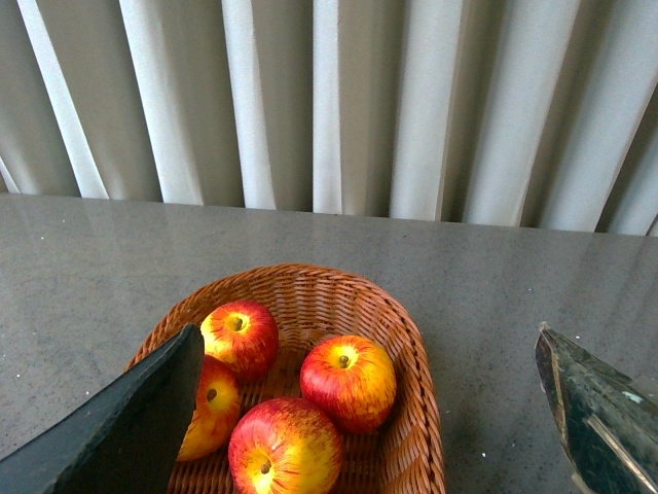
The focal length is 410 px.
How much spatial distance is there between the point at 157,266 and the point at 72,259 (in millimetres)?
129

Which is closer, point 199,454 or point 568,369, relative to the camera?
point 568,369

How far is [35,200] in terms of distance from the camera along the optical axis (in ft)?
2.455

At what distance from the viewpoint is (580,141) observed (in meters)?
0.597

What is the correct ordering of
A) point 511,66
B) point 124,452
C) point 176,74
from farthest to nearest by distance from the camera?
point 176,74
point 511,66
point 124,452

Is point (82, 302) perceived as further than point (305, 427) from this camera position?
Yes

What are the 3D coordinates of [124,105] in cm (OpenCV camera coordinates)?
(-32.7, -23.6, 65.6)

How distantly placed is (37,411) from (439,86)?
584 millimetres

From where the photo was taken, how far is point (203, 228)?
65.4cm

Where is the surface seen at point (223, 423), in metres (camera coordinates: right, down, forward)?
(-0.074, 0.122, 0.291)

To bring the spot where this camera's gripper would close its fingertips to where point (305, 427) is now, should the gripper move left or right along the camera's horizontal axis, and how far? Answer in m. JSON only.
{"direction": "left", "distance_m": 0.022}

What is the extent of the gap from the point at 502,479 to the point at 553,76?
1.599 ft

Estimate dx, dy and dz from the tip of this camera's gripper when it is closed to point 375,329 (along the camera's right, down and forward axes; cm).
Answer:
(3.7, 5.3, 28.9)

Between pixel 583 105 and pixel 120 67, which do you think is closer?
pixel 583 105

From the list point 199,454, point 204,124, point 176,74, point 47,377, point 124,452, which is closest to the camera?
point 124,452

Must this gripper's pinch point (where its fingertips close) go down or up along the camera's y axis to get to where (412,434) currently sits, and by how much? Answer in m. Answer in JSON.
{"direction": "down", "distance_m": 0.103}

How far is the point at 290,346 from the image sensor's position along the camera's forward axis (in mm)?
411

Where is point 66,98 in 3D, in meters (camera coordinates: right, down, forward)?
(-0.399, -0.234, 0.618)

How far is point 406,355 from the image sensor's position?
335 mm

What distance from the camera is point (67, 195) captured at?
769mm

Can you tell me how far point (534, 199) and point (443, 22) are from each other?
1.049ft

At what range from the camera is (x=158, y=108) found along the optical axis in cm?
61.0

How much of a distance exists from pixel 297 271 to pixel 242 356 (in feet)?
0.404

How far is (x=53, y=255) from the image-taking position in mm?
584

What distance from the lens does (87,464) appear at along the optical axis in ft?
0.195

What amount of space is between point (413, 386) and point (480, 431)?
0.100 metres

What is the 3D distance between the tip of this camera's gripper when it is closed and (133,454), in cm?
5.5
